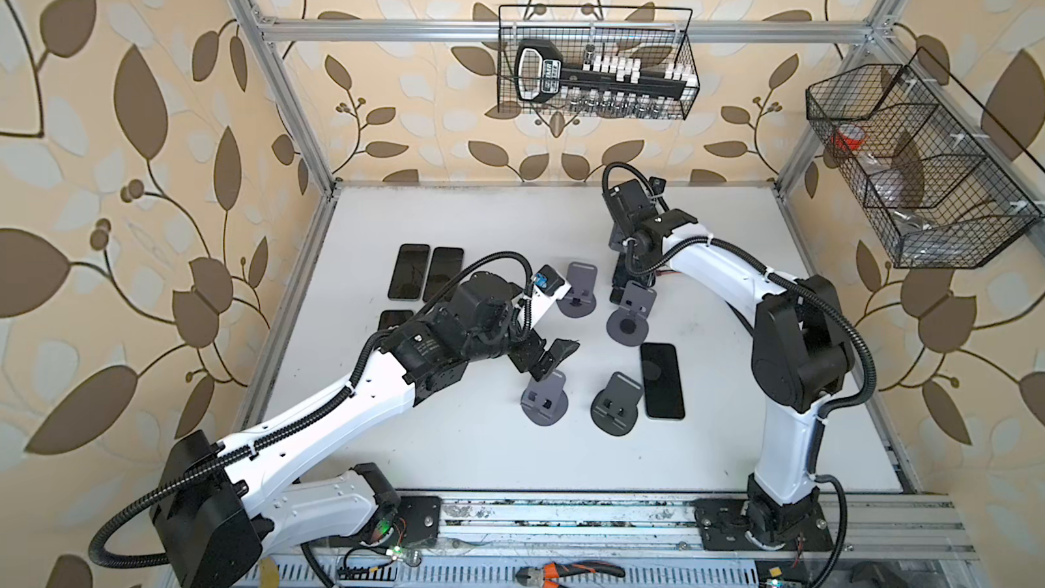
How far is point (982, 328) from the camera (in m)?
0.73
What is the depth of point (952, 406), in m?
0.77
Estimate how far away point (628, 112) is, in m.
0.91
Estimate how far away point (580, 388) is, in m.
0.89
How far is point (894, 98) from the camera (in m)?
0.85
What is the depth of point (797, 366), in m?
0.51
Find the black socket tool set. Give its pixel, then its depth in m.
(542, 74), 0.862 m
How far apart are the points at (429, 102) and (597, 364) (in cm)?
67.3
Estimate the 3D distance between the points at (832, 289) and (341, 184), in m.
1.13
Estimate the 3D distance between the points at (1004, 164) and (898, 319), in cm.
33.2
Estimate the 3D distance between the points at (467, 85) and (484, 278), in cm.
59.2
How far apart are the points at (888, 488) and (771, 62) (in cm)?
80.9
